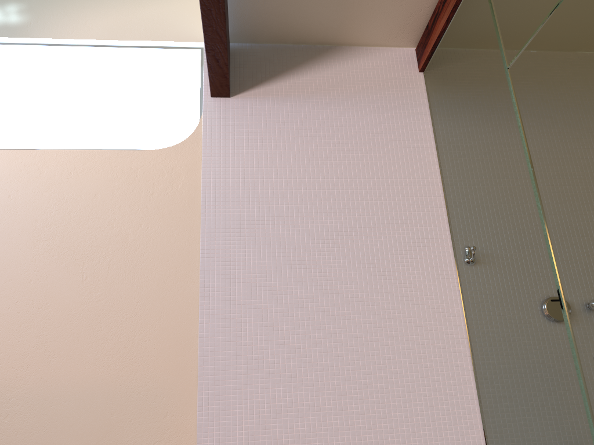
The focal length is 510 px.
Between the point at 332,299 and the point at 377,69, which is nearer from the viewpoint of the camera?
the point at 332,299

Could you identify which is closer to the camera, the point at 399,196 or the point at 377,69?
the point at 399,196

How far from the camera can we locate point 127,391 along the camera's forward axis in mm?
1901

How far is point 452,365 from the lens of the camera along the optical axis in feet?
6.68

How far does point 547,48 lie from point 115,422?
1.89 metres

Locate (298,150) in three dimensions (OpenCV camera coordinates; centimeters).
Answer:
(1, -42, 232)

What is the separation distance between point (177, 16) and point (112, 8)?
320mm

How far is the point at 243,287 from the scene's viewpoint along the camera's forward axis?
2061mm

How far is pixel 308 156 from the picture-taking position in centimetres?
231

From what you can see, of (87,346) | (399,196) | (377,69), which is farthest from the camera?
(377,69)

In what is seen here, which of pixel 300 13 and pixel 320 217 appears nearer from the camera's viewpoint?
pixel 320 217

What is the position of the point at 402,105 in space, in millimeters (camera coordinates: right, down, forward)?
(505, -662, 2465)

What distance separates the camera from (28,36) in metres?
2.43

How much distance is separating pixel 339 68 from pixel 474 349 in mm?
1457

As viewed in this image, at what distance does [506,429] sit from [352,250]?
2.86 feet

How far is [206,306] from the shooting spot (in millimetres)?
2022

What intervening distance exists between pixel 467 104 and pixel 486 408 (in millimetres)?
1181

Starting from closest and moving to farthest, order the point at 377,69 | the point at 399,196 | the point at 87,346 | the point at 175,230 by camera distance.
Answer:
1. the point at 87,346
2. the point at 175,230
3. the point at 399,196
4. the point at 377,69

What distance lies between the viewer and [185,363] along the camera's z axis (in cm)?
195

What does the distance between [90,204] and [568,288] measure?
1781 mm

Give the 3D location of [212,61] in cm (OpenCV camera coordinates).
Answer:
(-35, -76, 214)

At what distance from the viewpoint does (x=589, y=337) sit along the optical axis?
134 centimetres

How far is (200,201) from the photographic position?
85.8 inches
